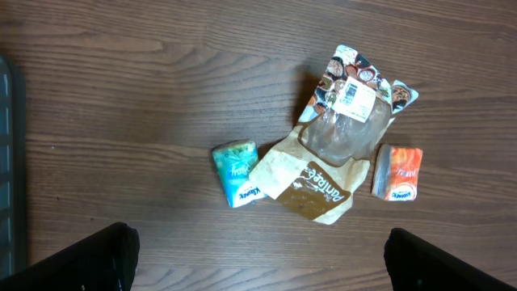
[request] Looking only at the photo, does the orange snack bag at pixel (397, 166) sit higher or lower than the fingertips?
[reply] Higher
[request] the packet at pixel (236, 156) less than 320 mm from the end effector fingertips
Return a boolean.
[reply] True
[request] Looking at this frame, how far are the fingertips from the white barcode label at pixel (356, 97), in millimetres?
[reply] 242 mm
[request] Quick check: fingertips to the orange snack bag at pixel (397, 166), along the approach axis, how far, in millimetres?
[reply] 232 mm
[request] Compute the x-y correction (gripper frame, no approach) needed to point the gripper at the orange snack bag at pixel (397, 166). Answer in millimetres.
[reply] Right by 184 mm; down by 106 mm
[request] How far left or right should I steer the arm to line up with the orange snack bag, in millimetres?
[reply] Right by 184 mm
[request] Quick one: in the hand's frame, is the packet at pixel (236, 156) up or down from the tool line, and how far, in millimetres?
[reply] Down by 74 mm
